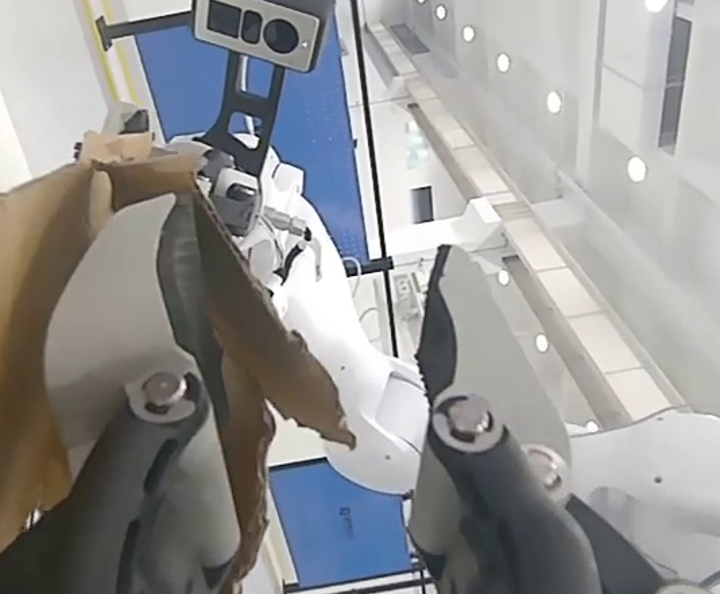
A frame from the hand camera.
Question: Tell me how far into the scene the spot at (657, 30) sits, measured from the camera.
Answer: 543 cm

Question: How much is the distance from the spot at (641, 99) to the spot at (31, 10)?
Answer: 520 cm

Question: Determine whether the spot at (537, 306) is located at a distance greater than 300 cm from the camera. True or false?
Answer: true

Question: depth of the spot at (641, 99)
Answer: 574 cm

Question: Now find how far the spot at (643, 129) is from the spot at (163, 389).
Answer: 646 cm

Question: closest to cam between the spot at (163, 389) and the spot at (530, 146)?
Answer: the spot at (163, 389)

